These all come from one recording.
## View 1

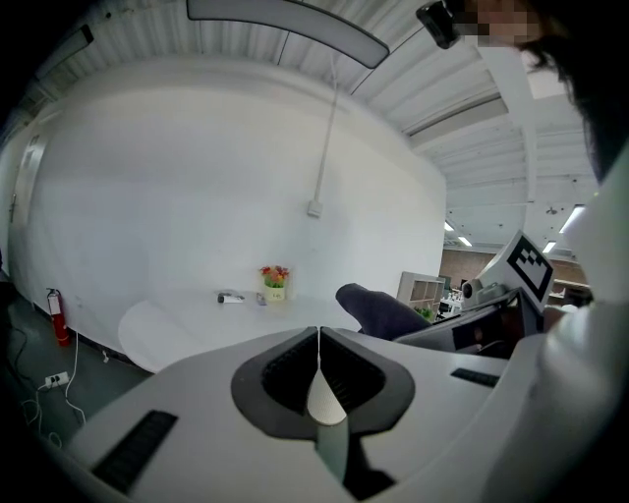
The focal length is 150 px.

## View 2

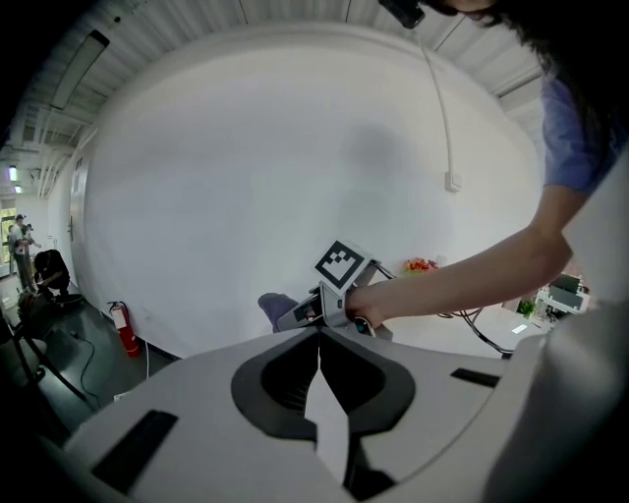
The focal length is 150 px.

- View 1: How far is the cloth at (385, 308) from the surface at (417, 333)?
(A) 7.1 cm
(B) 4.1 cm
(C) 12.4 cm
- B
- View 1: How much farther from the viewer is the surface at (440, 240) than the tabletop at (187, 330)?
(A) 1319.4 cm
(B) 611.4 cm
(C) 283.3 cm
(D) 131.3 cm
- D
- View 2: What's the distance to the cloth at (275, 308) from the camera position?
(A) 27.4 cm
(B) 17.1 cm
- A
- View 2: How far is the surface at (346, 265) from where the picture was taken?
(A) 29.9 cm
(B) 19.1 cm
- B
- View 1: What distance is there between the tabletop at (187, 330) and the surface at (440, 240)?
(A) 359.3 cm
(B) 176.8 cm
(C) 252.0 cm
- C
